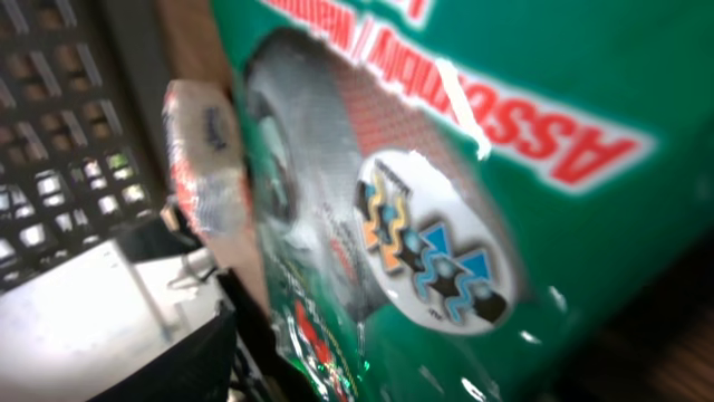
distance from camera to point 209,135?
From where the picture was taken, point 209,135 is about 0.180 m away.
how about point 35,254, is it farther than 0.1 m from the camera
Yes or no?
Yes
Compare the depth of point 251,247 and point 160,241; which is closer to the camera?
Between point 160,241 and point 251,247, the nearer to the camera turns out to be point 251,247.
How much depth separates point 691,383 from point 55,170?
Behind point 691,383, at a greater camera distance, sits point 55,170, by 0.179 m.
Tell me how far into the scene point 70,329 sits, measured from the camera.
Point 70,329 has a depth from the camera of 2.484 m.
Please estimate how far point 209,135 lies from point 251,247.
The straight-line distance between point 209,135 and point 251,247 is 0.103 m.
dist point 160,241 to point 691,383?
From point 160,241 to point 691,383 it is 2.806 m.
